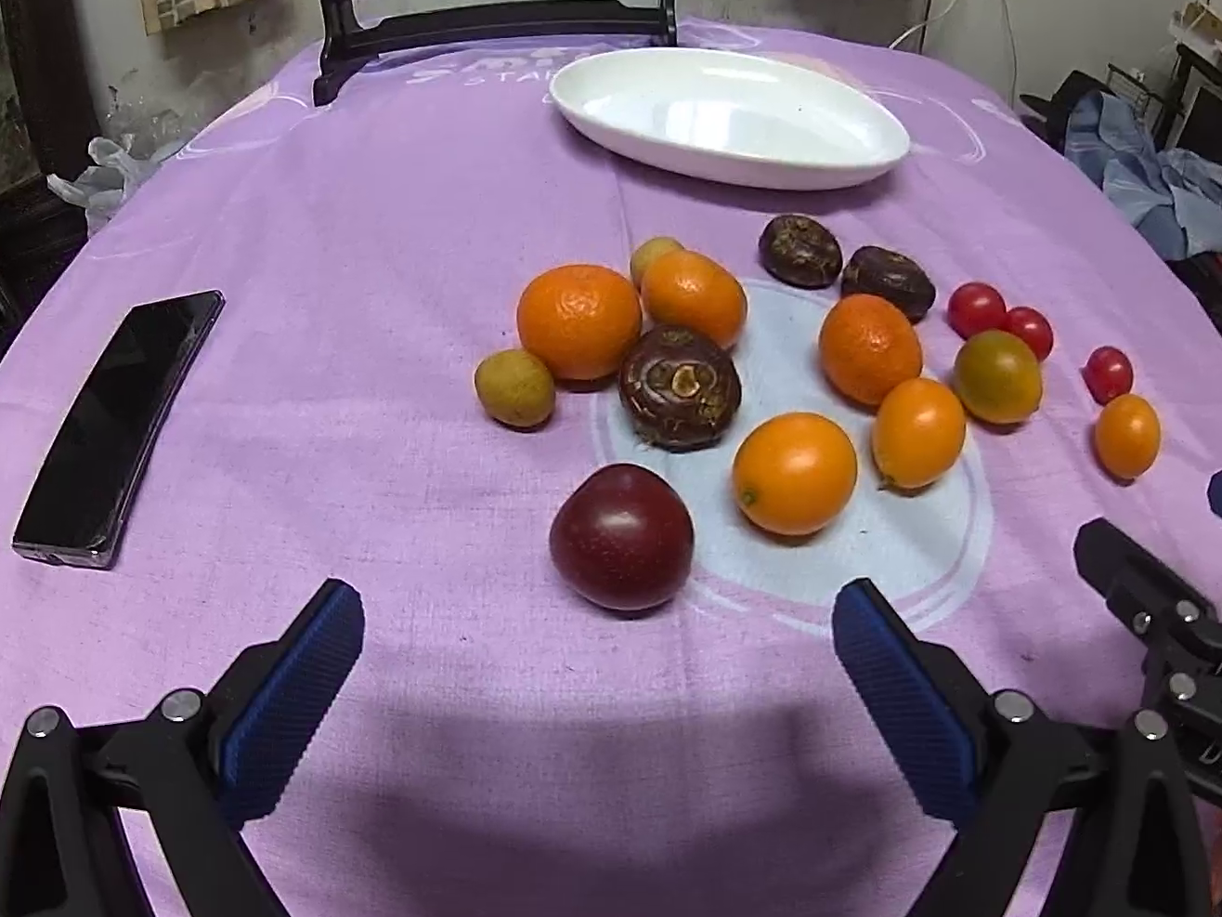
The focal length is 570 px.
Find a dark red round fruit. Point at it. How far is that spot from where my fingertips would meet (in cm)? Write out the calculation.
Where the fingertips would meet: at (593, 575), depth ≈ 13.1 cm
Dark red round fruit: at (621, 538), depth ≈ 14.1 cm
Ahead = object depth - fingertip depth = 14.1 - 13.1 = 1.0 cm
Right of the fingertips ≈ 0.7 cm
Down from the fingertips ≈ -0.7 cm
Distance = √(ahead² + right² + down²) = √(1.0² + 0.7² + (-0.7)²) = 1.4 cm
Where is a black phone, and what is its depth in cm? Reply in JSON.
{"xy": [105, 441], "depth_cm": 18.7}
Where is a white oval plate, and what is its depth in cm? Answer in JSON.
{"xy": [708, 114], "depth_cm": 38.1}
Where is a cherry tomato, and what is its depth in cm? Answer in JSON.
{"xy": [977, 307], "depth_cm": 22.4}
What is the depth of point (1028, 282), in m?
0.27
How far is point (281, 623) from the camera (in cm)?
15.4
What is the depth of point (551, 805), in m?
0.12
